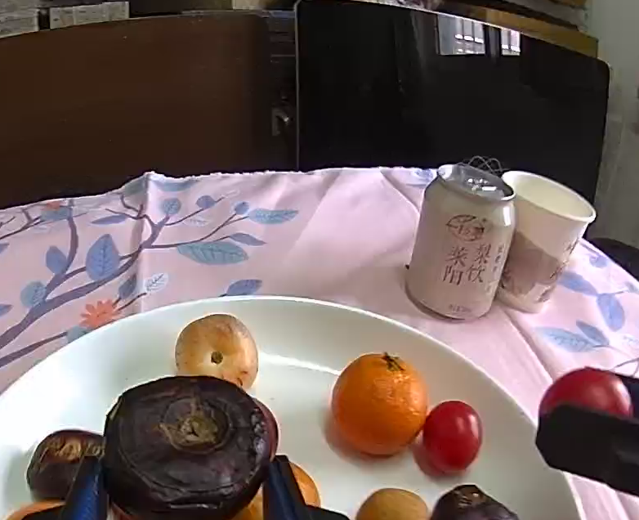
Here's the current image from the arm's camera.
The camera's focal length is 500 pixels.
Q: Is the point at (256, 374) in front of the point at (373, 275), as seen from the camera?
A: Yes.
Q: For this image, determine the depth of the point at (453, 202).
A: 30.4 centimetres from the camera.
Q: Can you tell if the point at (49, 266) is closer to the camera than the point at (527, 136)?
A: Yes.
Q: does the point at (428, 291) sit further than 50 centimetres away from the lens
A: No.
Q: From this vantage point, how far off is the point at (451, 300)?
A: It's 32.6 centimetres away.
